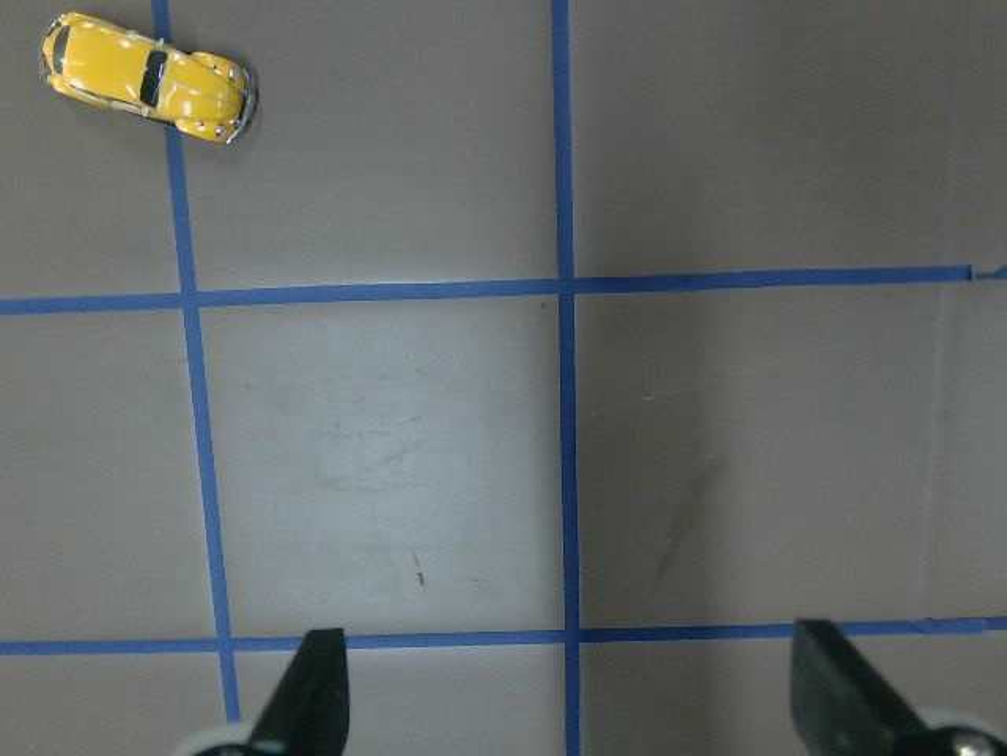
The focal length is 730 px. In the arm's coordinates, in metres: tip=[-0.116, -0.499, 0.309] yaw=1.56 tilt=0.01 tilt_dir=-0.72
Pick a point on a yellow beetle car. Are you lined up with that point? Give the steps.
Yellow beetle car: at (99, 63)
Where the gripper would land: (534, 409)
Gap right in the picture ≈ -0.243 m
Gap up in the picture ≈ 0.211 m
Picture right, in the arm's axes = (cos(yaw), sin(yaw)) = (cos(1.56), sin(1.56)) = (0.011, 1.000)
Picture up, in the arm's axes = (-sin(yaw), cos(yaw)) = (-1.000, 0.011)
Move = gap right × picture right + gap up × picture up = -0.243 × (0.011, 1.000) + 0.211 × (-1.000, 0.011) = (-0.214, -0.241) m
New position = tip + move = (-0.116, -0.499) + (-0.214, -0.241) = (-0.330, -0.740) m
Distance to move = √((-0.214)² + (-0.241)²) = 0.322 m
Lined up (within 0.02 m)? 0.322 ≥ 0.02, so no
